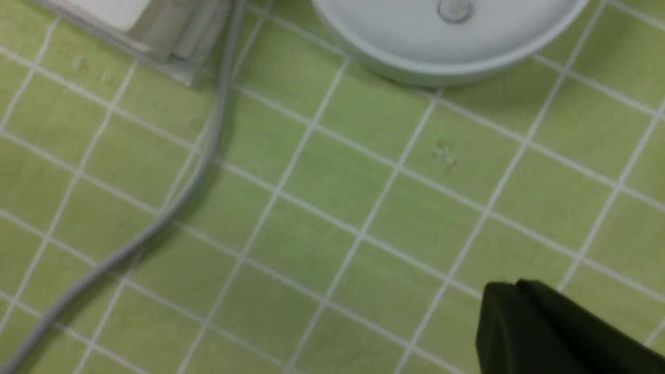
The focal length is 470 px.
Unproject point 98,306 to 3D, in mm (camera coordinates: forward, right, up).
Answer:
(248, -127, -58)

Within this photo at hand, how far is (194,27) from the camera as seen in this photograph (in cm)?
22.3

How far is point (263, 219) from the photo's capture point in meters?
0.242

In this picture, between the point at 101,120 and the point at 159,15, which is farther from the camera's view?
the point at 101,120

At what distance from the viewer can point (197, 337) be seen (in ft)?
0.800

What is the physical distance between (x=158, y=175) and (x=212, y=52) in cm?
6.9

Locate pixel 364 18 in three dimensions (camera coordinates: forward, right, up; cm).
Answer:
(20.8, 1.0, 7.8)

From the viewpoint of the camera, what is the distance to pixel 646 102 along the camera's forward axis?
9.05 inches

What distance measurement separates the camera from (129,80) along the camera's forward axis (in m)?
0.245

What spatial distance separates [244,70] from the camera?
9.51 inches

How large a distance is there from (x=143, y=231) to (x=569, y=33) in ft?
0.777

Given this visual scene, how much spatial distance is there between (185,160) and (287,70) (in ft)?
0.230

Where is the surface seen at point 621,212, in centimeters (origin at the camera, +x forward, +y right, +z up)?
(23.0, 13.6, -0.8)

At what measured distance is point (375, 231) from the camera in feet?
0.782

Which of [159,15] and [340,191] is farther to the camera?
[340,191]

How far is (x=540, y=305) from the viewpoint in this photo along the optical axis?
3.83 inches

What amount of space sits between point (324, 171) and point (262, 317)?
81 millimetres

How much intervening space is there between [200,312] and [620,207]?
0.216 m

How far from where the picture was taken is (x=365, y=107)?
239 mm

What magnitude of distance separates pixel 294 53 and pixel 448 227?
4.63 inches
